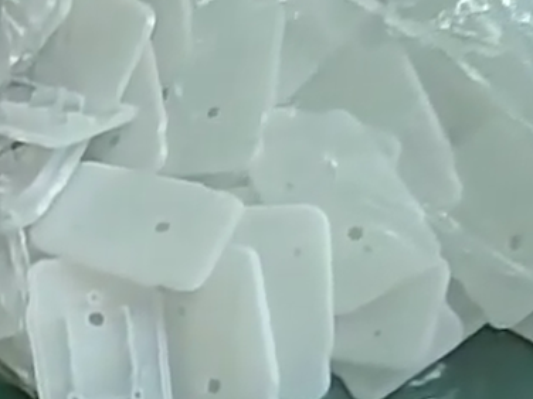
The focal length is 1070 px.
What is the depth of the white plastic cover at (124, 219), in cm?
36.6
